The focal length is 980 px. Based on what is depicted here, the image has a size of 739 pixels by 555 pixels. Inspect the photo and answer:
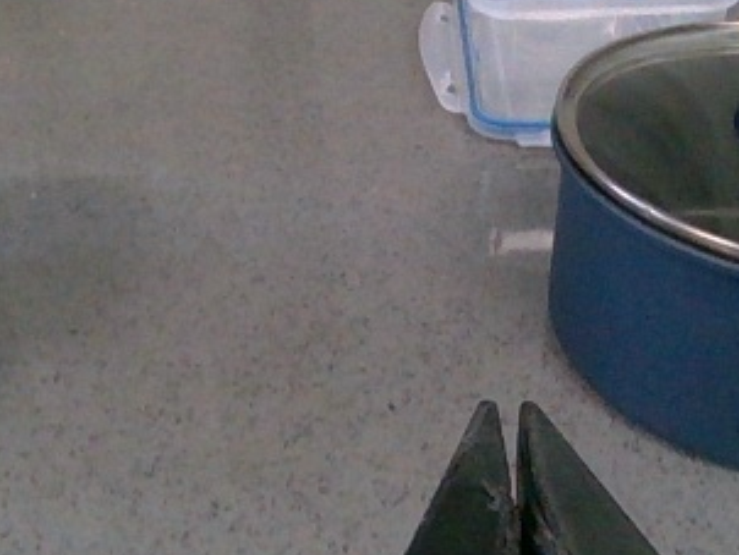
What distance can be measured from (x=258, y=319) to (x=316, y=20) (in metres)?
0.304

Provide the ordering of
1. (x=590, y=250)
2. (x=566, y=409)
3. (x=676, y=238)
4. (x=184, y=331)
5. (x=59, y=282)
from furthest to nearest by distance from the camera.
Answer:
(x=59, y=282) > (x=184, y=331) > (x=566, y=409) > (x=590, y=250) > (x=676, y=238)

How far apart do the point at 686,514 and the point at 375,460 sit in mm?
100

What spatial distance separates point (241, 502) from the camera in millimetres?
314

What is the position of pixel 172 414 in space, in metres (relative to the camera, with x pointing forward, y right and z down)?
(0.345, -0.068, 0.047)

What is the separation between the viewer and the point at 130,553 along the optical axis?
0.299 metres

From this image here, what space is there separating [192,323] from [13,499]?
0.096 metres

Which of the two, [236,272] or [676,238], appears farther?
[236,272]

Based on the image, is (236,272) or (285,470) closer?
(285,470)

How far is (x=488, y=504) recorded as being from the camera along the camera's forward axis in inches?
3.28

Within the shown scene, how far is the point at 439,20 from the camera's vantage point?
605mm

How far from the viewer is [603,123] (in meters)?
0.322

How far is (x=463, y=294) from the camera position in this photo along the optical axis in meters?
0.396

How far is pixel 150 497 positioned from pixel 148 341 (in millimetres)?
77

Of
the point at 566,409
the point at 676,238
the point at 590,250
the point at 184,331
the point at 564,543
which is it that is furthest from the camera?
the point at 184,331

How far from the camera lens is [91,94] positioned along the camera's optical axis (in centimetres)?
55.0

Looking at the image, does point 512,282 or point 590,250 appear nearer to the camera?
point 590,250

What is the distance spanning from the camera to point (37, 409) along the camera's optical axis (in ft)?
1.140

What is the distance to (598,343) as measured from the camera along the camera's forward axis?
1.091ft

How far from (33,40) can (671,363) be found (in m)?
0.470

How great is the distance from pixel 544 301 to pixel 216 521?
157mm

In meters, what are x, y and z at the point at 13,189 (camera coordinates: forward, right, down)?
(0.467, -0.169, -0.042)

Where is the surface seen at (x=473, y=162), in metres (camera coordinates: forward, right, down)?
(0.479, 0.051, -0.057)
